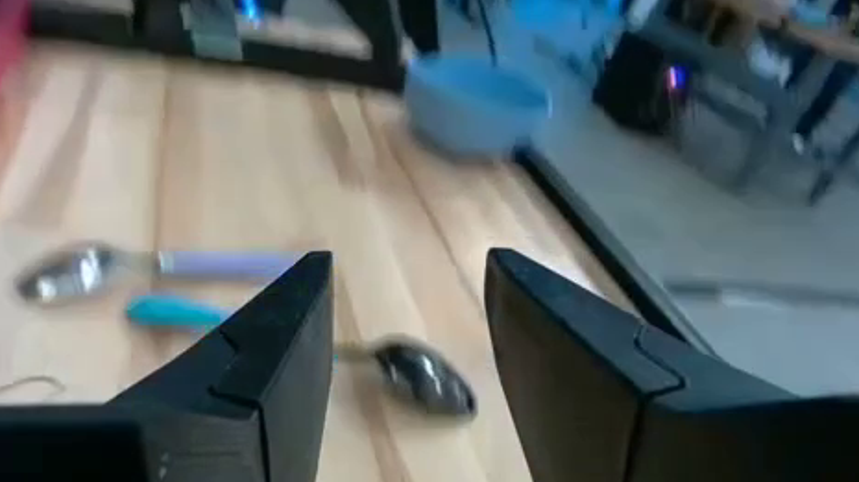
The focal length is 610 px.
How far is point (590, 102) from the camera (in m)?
3.719
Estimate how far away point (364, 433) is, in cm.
30.4
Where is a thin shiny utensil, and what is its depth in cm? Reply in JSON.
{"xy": [78, 270], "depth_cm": 34.0}
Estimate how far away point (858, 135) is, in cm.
310.1
